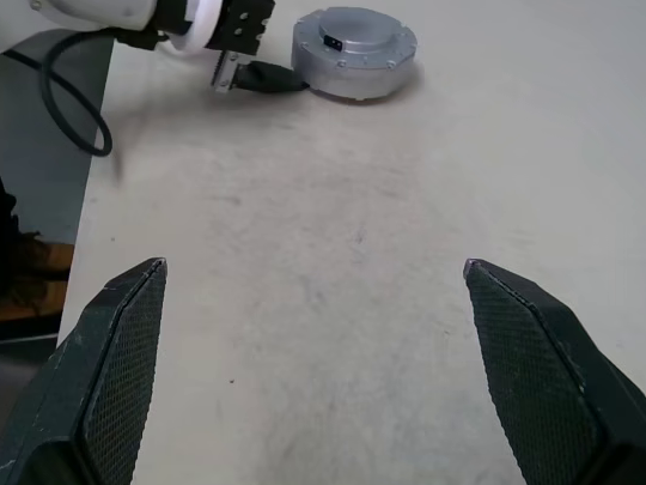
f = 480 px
How wide is the lid, for grasping purposes?
A. 0.154 metres B. 0.089 metres C. 0.265 metres
=> B.
Before I pick it up, is the motor housing wider than 0.21 metres?
A. Yes B. No
=> B.
